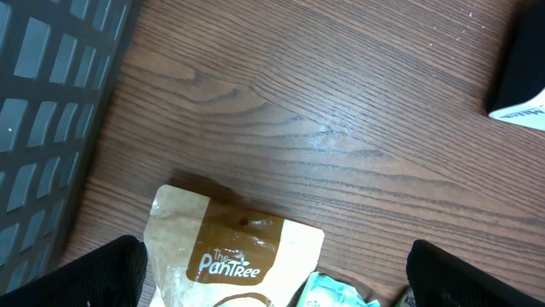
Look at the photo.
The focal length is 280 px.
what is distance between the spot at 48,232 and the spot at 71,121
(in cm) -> Approx. 8.6 centimeters
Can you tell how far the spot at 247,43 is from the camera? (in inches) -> Approx. 9.6 inches
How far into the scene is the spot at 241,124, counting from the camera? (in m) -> Approx. 0.250 meters
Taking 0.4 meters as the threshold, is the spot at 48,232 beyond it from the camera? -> No
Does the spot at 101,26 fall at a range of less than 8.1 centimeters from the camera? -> No
